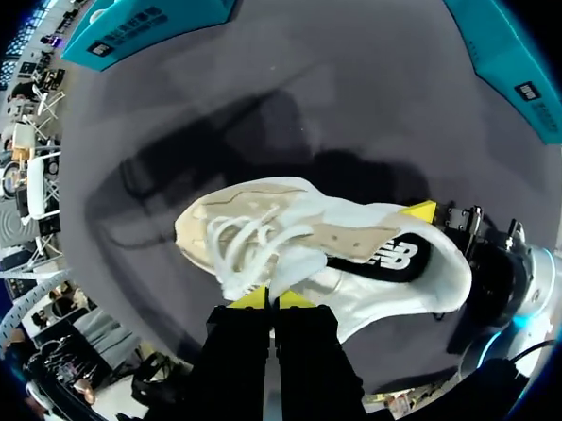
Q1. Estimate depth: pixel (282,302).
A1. 0.094 m from the camera.

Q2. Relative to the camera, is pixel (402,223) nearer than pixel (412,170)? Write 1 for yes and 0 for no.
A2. 1

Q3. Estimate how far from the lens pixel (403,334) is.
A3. I'd say 0.225 m.

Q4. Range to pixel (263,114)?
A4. That's 0.209 m.

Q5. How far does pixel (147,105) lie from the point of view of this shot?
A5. It's roughly 0.229 m from the lens.

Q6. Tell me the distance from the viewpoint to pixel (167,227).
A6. The camera is 0.252 m from pixel (167,227).

